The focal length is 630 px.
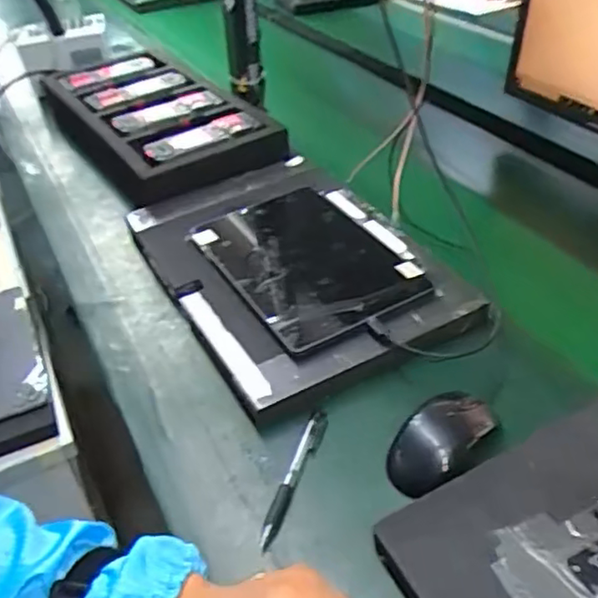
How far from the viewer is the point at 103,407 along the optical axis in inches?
65.69

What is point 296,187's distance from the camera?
2.578 feet

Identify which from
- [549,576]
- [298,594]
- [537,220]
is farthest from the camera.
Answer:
[537,220]

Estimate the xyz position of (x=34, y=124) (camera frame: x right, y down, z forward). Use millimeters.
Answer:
(-444, -294, 1056)

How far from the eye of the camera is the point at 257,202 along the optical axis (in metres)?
0.777

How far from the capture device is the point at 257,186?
0.802m

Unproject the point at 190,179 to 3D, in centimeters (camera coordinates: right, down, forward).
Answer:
(-14.2, -15.7, 82.6)

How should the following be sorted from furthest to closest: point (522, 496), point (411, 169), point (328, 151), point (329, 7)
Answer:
point (329, 7) > point (328, 151) > point (411, 169) > point (522, 496)

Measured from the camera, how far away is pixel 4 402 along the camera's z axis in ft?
2.289

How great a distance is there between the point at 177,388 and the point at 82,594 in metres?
0.221

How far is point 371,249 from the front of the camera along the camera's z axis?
65.6 cm

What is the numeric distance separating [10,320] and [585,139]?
79.7cm

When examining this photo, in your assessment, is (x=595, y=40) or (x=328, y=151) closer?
(x=595, y=40)

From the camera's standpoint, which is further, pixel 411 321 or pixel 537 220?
pixel 537 220

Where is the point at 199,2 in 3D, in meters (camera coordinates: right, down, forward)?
(-0.232, -0.690, 1.461)

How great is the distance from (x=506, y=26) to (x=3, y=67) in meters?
1.002

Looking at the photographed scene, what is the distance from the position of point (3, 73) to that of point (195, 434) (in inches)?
38.86

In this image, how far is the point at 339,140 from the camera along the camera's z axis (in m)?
1.235

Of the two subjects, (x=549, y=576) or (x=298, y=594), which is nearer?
(x=298, y=594)

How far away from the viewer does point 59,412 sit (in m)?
0.718

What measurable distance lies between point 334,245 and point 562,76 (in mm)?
638

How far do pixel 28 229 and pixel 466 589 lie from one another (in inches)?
51.66

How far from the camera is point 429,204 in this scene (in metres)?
0.738
